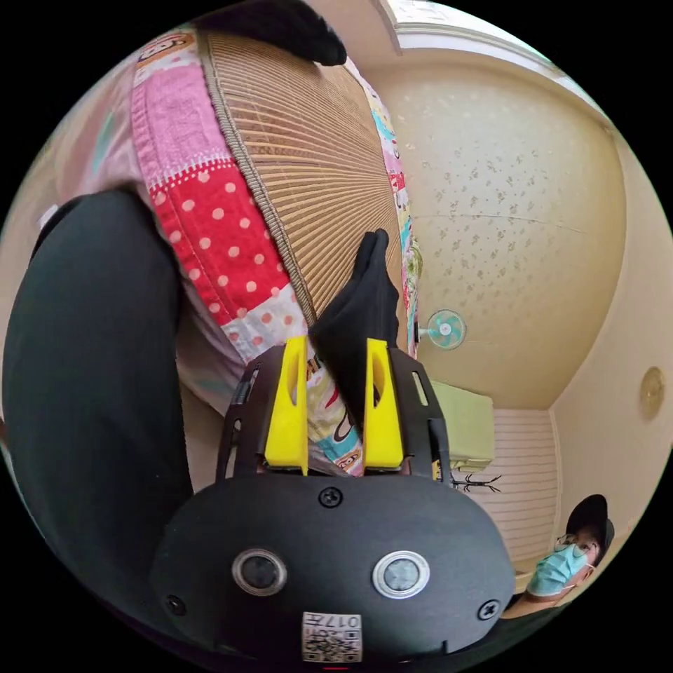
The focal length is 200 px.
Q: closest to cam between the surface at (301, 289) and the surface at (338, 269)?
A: The surface at (301, 289).
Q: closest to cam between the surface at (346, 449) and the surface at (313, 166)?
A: The surface at (313, 166).
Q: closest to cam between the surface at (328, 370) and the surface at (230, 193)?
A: The surface at (230, 193).
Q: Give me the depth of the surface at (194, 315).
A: 0.143 meters.
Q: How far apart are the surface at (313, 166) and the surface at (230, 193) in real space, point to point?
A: 0.148 meters.
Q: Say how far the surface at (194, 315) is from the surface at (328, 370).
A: 0.158 meters.
